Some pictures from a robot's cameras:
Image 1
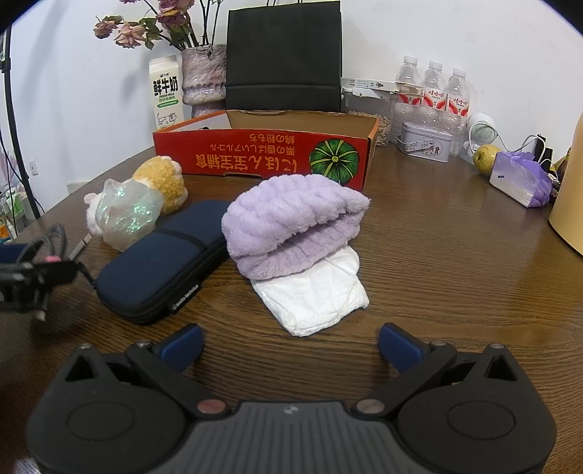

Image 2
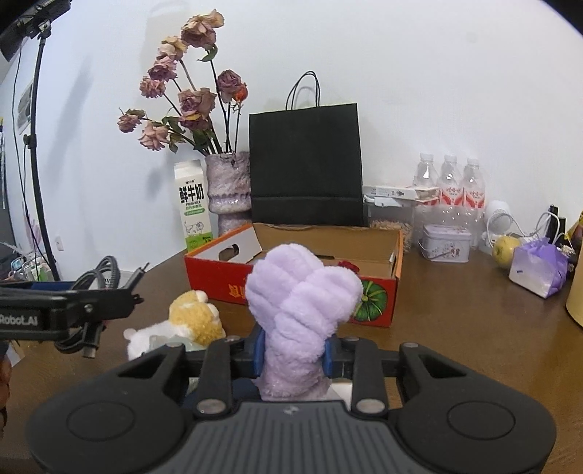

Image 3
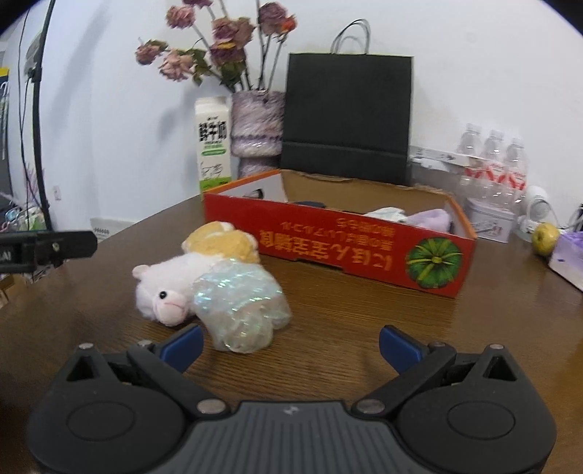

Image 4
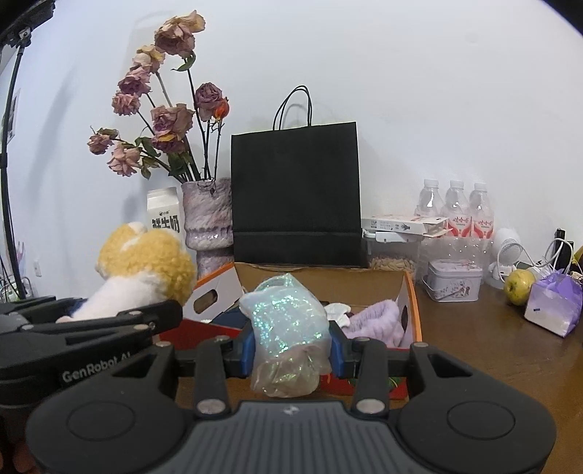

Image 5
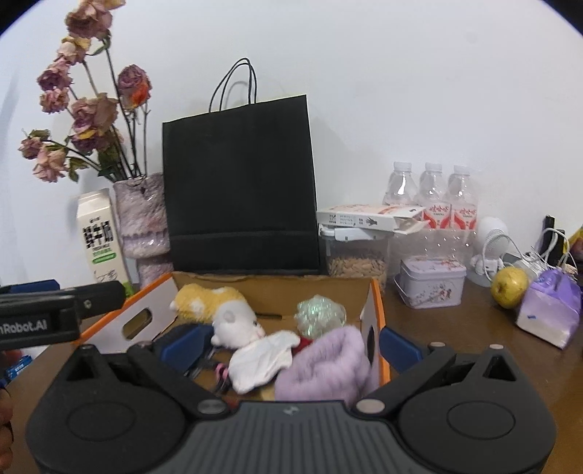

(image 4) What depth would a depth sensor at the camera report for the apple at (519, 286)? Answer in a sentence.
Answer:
From where the picture was taken, the apple at (519, 286) is about 36.3 cm away.
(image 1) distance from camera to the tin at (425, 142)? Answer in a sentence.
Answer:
The distance between the lens and the tin at (425, 142) is 46.1 cm.
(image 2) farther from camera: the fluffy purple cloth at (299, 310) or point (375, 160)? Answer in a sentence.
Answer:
Between point (375, 160) and the fluffy purple cloth at (299, 310), the one that lies farther from the camera is point (375, 160).
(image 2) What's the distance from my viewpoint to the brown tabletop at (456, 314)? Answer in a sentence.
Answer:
The z-distance from the camera to the brown tabletop at (456, 314) is 33.0 cm.
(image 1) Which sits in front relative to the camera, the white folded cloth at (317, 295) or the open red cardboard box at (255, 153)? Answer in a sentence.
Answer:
Between the white folded cloth at (317, 295) and the open red cardboard box at (255, 153), the lens is nearest to the white folded cloth.
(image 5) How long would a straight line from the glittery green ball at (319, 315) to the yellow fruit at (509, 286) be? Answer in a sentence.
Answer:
The segment joining the glittery green ball at (319, 315) and the yellow fruit at (509, 286) has a length of 31.0 cm.
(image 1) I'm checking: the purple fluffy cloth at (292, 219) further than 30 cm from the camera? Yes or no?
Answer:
No.
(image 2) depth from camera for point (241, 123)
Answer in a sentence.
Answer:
The range from the camera to point (241, 123) is 66.3 cm.
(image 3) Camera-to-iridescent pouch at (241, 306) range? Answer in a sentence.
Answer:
The z-distance from the camera to the iridescent pouch at (241, 306) is 16.5 cm.
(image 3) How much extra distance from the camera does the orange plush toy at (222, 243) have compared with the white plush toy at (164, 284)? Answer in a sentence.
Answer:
The orange plush toy at (222, 243) is more remote from the camera than the white plush toy at (164, 284) by 3.5 cm.
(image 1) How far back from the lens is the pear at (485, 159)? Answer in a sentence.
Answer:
Seen from the camera, the pear at (485, 159) lies at a depth of 40.5 cm.
